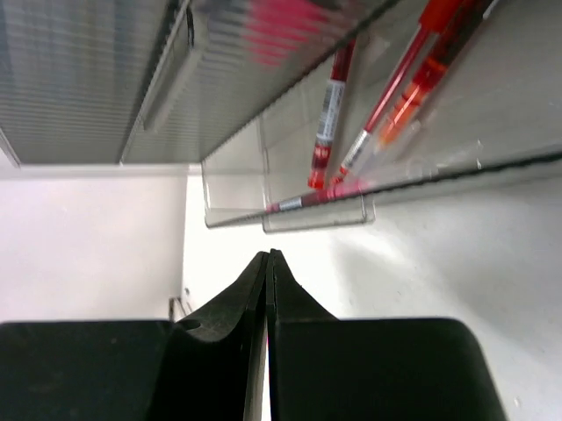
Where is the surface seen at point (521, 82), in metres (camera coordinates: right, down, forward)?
(0.079, -0.043, 0.113)

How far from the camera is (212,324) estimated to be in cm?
7.2

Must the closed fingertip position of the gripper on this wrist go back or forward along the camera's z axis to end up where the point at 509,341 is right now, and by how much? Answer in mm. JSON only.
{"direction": "back", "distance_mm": 26}

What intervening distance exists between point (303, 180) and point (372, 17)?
14.2 centimetres

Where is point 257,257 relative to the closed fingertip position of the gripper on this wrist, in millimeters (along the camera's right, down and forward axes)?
(-4, -2, -17)

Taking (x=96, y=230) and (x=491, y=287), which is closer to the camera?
(x=491, y=287)

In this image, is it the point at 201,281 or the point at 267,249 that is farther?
the point at 201,281

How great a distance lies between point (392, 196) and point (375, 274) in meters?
0.042

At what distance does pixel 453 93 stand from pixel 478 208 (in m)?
0.046

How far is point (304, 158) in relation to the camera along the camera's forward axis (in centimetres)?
22.7

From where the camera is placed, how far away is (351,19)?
91 mm

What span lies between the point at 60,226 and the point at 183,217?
16.1 cm

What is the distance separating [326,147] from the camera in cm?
18.8

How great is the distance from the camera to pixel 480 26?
12.2 centimetres

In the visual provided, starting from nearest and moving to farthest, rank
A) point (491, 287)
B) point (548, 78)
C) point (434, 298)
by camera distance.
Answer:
point (548, 78) < point (491, 287) < point (434, 298)

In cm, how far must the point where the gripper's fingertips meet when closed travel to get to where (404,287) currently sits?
6.6

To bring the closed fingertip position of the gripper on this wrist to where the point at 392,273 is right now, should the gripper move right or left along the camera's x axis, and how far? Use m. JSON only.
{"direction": "right", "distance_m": 0.059}

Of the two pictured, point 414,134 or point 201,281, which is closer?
point 414,134

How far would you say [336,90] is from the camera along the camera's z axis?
174 millimetres

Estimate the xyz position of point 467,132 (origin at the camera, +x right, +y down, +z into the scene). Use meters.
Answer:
(0.070, -0.031, 0.131)

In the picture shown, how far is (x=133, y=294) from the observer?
53.9cm

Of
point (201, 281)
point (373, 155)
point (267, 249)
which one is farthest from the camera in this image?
point (201, 281)

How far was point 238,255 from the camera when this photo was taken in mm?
337

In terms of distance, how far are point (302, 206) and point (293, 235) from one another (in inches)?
1.02

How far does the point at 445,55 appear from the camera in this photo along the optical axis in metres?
0.125

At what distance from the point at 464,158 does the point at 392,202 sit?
4.0 cm

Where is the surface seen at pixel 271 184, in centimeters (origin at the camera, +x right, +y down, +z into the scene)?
(-0.8, -2.2, 26.8)
